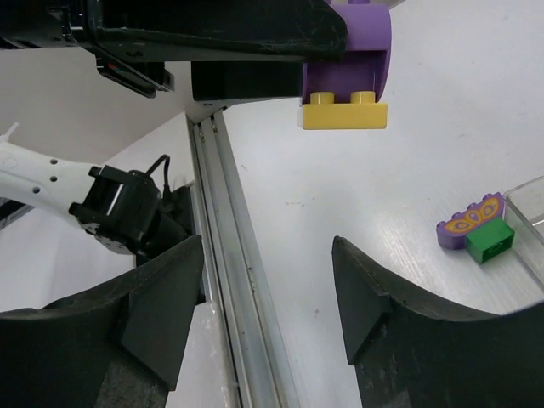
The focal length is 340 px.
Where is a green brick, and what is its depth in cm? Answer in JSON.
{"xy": [488, 241], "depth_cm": 27.6}
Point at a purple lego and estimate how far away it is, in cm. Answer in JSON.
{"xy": [452, 231], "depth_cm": 29.3}
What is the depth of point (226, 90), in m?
0.183
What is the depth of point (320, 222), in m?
0.396
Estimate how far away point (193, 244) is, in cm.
13.4
